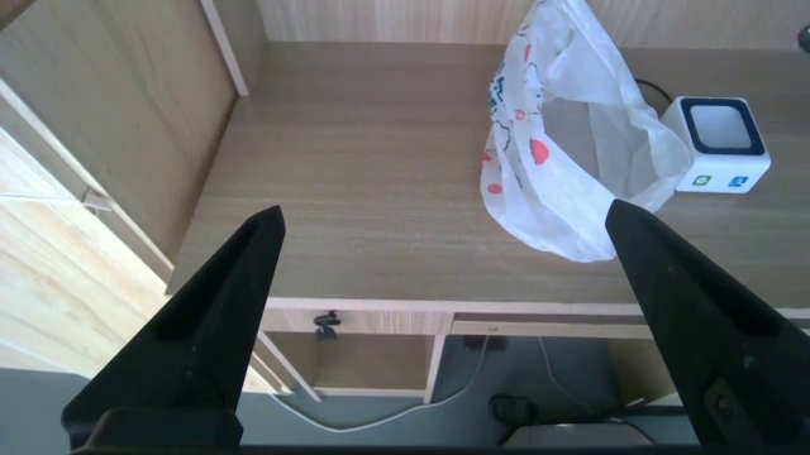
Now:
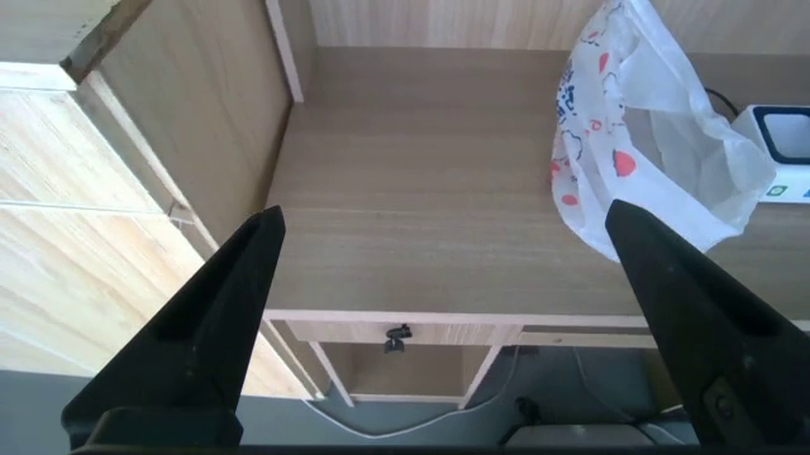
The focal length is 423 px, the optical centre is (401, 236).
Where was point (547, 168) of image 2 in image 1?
[479, 159]
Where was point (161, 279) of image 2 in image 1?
[92, 267]
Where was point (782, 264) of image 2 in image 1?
[704, 252]
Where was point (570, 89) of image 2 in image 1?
[500, 80]
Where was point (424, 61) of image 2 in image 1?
[373, 55]
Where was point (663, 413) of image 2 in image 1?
[628, 407]
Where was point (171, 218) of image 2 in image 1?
[85, 204]
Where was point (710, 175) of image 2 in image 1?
[636, 164]
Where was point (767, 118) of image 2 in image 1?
[694, 109]
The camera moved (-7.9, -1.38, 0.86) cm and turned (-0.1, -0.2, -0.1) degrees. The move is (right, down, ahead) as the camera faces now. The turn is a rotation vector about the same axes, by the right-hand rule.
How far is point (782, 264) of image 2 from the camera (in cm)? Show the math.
Same point in image 1: (704, 252)
Lens distortion: small
Corrected for the turn = (704, 252) rotated by (0.1, 0.2, 0.1) degrees = (706, 252)
Disparity in x = 706 - 782 = -76 px
Pixels from centre = 706 - 401 = 305 px
Depth = (focal length * move right - pixels from centre * move ahead) / disparity = (423 * (-7.9) - 305 * 0.86) / (-76) = (-3341.7 - 262.3) / (-76) = -3604 / (-76) = 47.4 cm
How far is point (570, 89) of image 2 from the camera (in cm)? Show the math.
Same point in image 1: (500, 80)
Lens distortion: small
Corrected for the turn = (500, 80) rotated by (0.1, 0.2, 0.1) degrees = (502, 79)
Disparity in x = 502 - 570 = -68 px
Pixels from centre = 502 - 401 = 101 px
Depth = (focal length * move right - pixels from centre * move ahead) / disparity = (423 * (-7.9) - 101 * 0.86) / (-68) = (-3341.7 - 86.86) / (-68) = -3428.56 / (-68) = 50.4 cm
